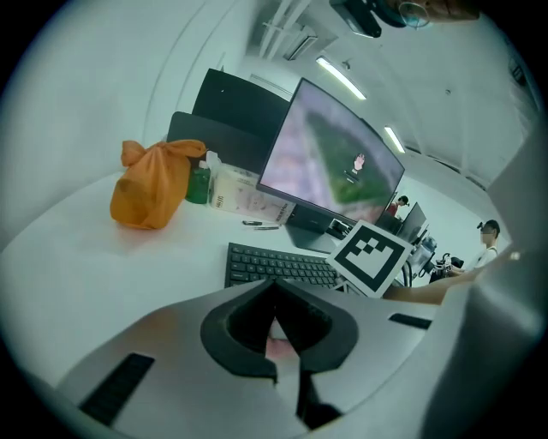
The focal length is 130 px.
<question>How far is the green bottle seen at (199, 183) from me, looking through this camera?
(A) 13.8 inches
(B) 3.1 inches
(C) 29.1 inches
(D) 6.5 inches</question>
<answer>A</answer>
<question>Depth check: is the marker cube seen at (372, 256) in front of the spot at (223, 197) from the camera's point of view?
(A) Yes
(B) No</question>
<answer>A</answer>
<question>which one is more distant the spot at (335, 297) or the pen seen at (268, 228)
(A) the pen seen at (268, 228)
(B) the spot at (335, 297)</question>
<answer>A</answer>
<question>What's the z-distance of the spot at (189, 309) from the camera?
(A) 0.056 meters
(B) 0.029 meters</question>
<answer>A</answer>
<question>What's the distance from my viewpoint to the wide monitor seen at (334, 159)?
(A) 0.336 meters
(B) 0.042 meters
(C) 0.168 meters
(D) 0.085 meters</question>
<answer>A</answer>
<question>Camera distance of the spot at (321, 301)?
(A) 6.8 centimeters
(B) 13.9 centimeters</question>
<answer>A</answer>
